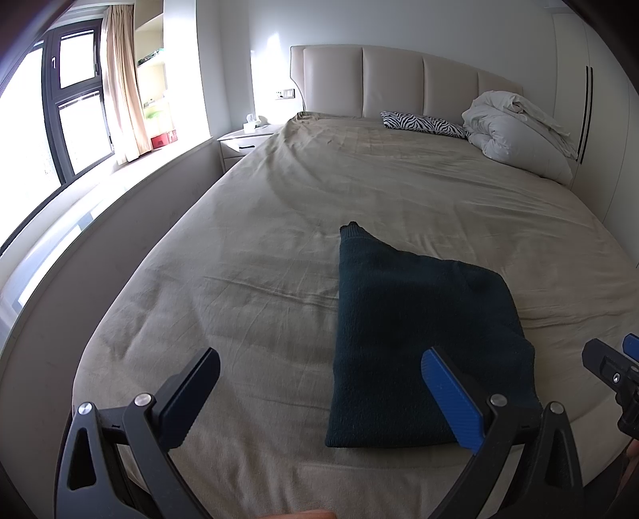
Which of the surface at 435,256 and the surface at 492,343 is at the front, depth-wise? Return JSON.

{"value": "surface at 492,343"}

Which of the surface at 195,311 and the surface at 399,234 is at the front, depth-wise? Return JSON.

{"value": "surface at 195,311"}

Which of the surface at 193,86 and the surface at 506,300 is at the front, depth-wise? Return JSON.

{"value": "surface at 506,300"}

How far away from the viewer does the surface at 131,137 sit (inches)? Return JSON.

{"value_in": 58.8}

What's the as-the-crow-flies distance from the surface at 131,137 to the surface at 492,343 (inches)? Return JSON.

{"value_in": 106.7}

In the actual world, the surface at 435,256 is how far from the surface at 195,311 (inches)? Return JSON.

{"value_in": 15.8}

